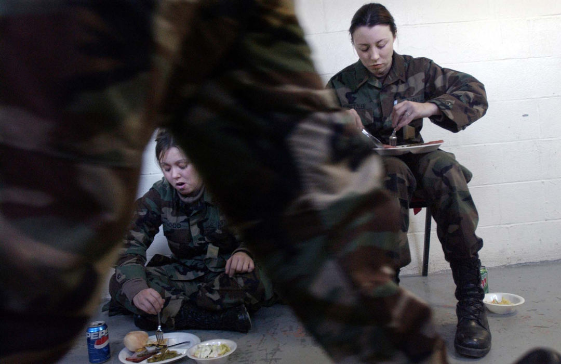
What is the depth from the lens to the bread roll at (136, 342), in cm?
177.9
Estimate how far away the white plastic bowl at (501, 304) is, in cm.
193.5
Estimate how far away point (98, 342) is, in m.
1.767
